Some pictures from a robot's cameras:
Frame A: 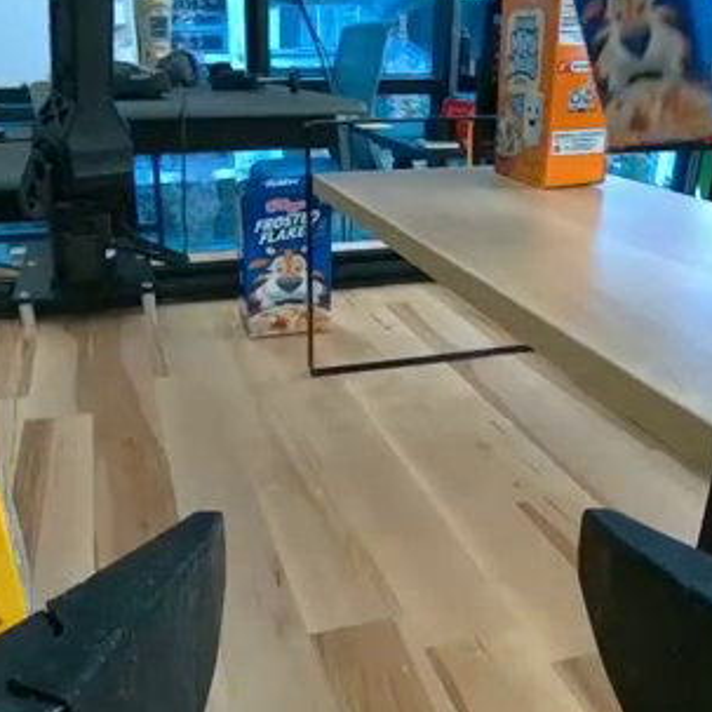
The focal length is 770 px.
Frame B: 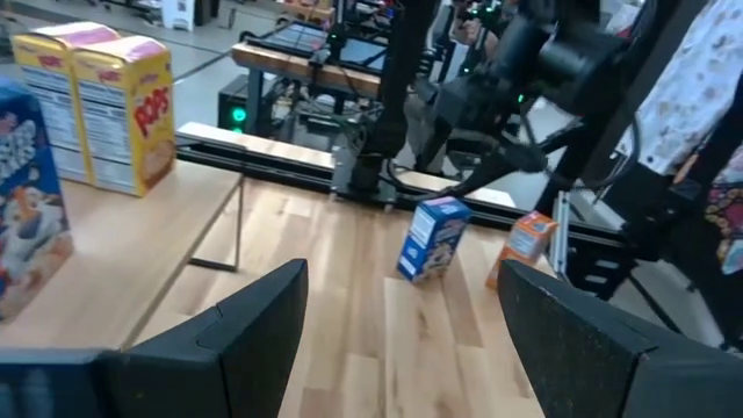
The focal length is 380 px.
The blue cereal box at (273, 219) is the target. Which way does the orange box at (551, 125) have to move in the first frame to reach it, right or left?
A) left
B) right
A
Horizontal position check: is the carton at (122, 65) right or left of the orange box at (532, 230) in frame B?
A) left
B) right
A
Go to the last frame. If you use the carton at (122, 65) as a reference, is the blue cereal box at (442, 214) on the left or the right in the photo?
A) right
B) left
A
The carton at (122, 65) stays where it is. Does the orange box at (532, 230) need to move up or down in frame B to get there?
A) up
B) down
A
